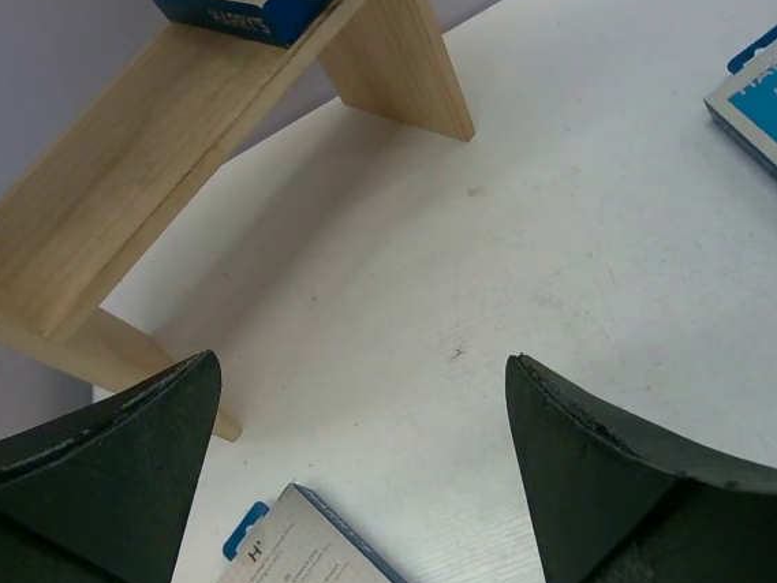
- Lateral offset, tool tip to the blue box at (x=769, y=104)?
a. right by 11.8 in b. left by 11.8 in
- a.
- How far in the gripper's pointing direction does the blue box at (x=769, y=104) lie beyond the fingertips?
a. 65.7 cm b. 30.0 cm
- b.
